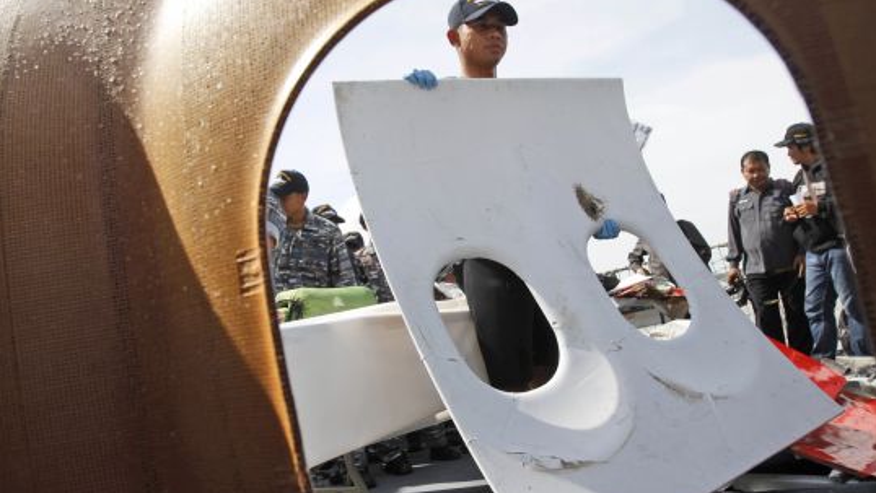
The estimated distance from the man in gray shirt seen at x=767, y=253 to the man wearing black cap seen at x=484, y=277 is 2.72 m.
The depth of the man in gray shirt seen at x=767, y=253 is 4.75 m.
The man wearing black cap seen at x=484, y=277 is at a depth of 2.74 m.
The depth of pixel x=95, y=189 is 1.38 m.
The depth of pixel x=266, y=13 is 1.29 m.
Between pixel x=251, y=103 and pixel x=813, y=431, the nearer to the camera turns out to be pixel x=251, y=103.
